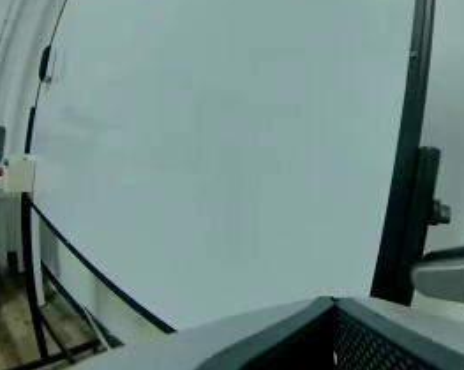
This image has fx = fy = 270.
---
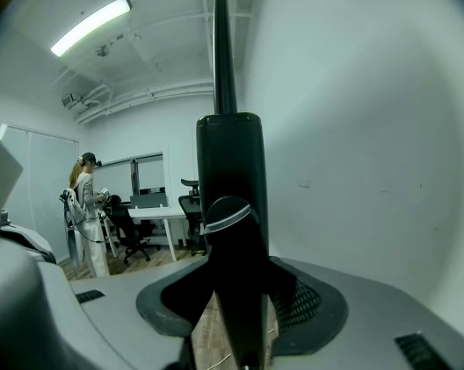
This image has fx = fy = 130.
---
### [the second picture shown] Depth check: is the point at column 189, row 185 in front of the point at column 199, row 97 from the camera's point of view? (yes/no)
yes

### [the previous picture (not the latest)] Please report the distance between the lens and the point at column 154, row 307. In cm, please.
47

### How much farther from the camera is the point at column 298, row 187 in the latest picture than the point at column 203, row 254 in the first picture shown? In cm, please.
32

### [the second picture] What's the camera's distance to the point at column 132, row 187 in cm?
249

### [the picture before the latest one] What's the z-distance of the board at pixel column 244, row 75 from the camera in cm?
35

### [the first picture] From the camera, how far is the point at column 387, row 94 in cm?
22

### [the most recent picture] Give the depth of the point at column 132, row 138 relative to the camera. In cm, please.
236

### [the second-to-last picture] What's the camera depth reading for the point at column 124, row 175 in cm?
53

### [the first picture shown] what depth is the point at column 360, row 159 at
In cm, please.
24

